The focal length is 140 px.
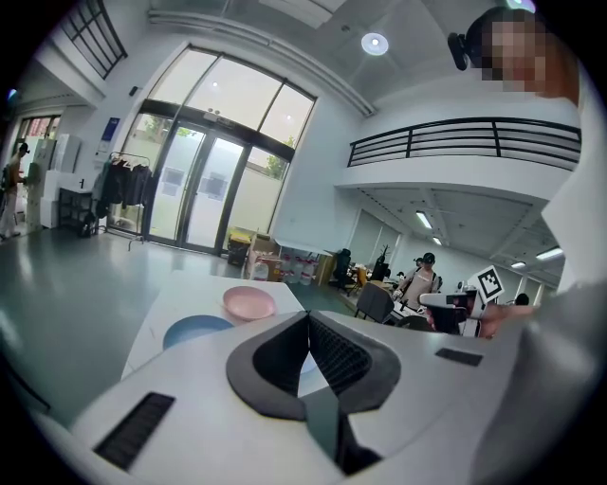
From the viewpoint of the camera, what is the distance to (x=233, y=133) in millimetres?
2325

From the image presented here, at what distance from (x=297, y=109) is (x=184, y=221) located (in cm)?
368.8

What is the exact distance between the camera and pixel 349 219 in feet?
13.106

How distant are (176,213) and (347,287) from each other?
4.663 meters

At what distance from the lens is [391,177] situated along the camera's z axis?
221.8 centimetres

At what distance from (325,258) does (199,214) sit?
9.370 ft

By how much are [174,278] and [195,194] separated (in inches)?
101.45

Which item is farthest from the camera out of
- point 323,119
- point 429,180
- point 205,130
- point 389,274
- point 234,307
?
point 389,274

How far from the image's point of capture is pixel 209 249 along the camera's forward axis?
2.701 metres

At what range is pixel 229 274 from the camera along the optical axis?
2.348 metres

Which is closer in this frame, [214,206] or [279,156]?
[214,206]

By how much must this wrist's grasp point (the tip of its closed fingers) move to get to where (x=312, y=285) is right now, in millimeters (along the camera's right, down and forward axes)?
(143, 944, 3112)

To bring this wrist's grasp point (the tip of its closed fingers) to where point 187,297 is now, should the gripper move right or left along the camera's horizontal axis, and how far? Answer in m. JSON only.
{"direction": "left", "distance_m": 0.522}

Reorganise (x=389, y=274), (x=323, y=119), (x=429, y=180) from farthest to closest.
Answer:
(x=389, y=274) > (x=323, y=119) > (x=429, y=180)

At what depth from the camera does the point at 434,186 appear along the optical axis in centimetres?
166.4

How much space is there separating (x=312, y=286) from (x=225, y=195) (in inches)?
106.87

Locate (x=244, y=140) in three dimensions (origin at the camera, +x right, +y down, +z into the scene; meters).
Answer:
(-1.280, -2.119, 2.478)

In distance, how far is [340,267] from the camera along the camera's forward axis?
3.978 metres

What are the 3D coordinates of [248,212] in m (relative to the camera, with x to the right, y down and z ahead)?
(-1.256, -0.648, 2.955)

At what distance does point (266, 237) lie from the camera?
8.988ft

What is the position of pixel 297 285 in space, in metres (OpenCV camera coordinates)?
(-0.178, 0.894, 2.888)

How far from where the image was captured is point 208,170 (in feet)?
7.736

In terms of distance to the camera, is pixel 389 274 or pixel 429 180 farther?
pixel 389 274

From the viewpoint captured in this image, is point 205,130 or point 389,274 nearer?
point 205,130

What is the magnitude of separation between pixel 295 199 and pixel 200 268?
2.326 meters

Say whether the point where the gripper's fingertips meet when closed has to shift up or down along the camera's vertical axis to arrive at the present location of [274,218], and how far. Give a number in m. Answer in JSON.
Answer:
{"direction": "up", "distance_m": 0.587}

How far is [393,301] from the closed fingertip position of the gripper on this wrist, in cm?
166.3
